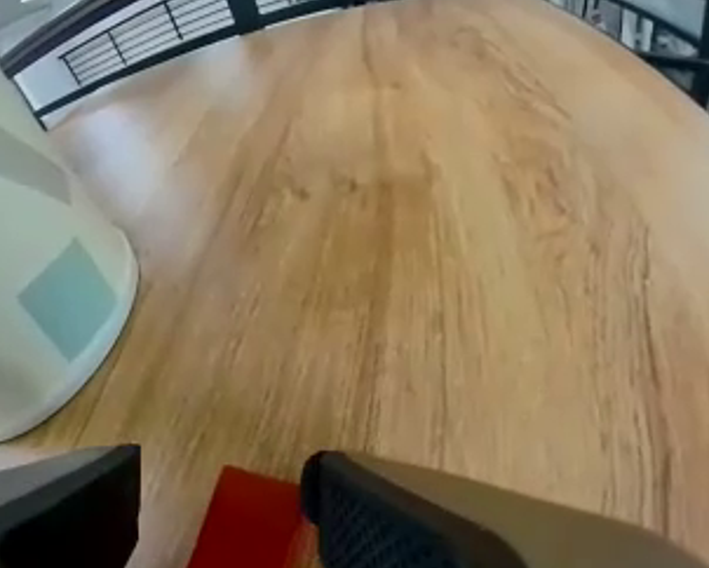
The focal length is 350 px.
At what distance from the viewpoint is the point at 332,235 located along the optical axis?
199mm

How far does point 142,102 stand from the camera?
47.6 centimetres

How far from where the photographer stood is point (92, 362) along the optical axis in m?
0.147

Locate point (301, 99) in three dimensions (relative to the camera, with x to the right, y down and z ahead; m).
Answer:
(-0.044, -0.185, 0.334)

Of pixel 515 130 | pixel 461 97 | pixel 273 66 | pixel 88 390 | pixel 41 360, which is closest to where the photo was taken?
pixel 41 360

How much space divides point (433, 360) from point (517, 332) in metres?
0.038

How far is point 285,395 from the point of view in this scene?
0.140 m

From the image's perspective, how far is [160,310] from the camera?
0.176m

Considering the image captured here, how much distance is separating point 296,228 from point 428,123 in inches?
5.51

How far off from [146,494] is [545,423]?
0.153 meters

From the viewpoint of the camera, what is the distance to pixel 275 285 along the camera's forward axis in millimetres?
180

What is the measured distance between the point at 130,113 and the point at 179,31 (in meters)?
6.978

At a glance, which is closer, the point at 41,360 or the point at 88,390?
the point at 41,360

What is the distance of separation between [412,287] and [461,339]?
33 mm

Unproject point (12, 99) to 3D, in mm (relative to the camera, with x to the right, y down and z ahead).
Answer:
(-154, -93, 104)

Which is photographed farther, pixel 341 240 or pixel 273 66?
pixel 273 66

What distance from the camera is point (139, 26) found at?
4975mm

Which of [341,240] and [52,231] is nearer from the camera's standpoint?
[52,231]

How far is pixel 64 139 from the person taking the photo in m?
0.459

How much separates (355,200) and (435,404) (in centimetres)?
12.9

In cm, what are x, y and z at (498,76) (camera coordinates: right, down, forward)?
(14.1, -18.4, 31.0)

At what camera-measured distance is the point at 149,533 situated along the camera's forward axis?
0.334 feet

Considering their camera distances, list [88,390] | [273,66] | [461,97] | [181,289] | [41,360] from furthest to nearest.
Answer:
[273,66] → [461,97] → [181,289] → [88,390] → [41,360]
